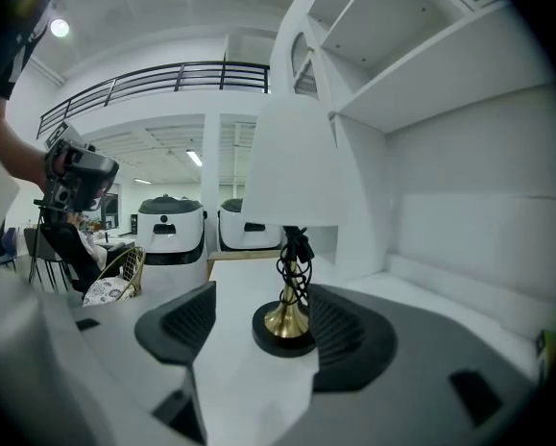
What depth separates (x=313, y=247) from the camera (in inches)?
27.43

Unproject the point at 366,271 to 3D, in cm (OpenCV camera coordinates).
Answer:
(29.7, 16.4, 44.2)

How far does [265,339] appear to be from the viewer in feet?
0.670

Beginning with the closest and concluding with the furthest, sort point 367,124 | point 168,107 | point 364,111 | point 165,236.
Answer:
point 364,111 → point 367,124 → point 165,236 → point 168,107

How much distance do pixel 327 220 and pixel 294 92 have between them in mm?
755

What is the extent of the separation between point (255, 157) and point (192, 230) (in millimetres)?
1054

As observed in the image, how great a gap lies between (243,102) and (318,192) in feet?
8.337

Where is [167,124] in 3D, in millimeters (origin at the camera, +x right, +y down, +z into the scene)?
(-1799, -1609, 1704)

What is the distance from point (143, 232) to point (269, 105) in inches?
46.43

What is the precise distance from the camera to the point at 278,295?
14.35 inches

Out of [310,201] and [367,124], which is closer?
[310,201]

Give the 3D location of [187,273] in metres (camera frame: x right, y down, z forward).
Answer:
(-0.684, 0.395, 0.969)

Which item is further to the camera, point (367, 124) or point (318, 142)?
point (367, 124)

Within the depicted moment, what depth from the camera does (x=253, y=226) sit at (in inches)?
45.60

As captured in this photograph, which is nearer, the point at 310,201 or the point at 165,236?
the point at 310,201

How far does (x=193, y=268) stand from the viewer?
3.261ft

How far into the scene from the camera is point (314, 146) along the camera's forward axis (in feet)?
0.512

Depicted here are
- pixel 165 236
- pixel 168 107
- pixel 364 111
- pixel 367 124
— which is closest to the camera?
pixel 364 111

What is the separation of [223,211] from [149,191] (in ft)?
16.790

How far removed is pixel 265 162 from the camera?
0.161m

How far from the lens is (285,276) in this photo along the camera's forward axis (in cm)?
23.0

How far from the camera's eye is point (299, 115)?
155 millimetres
